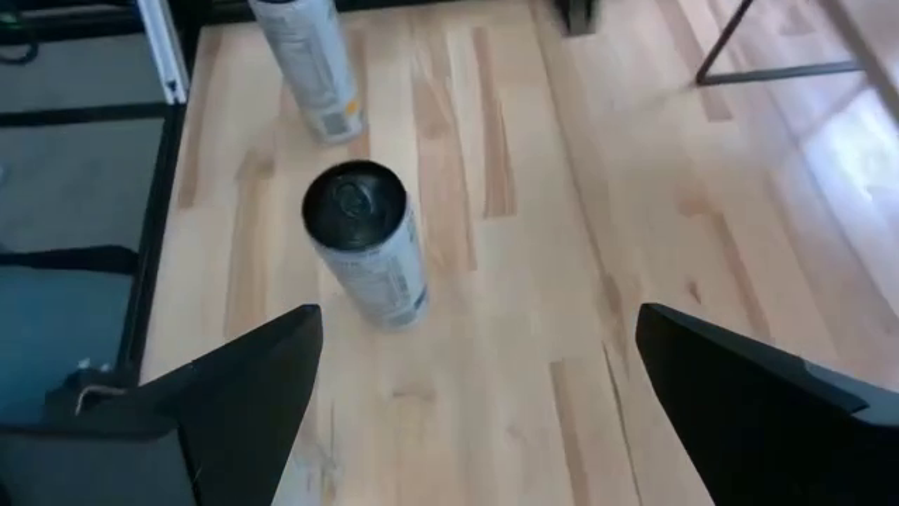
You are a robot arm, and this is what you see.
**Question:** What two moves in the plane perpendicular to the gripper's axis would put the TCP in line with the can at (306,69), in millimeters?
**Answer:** 120 mm left; 62 mm up

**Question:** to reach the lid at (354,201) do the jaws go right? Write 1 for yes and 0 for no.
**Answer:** 0

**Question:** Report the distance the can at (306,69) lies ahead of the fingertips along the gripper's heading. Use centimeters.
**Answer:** 28 cm

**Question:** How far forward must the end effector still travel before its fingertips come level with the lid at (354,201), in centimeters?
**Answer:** 13 cm

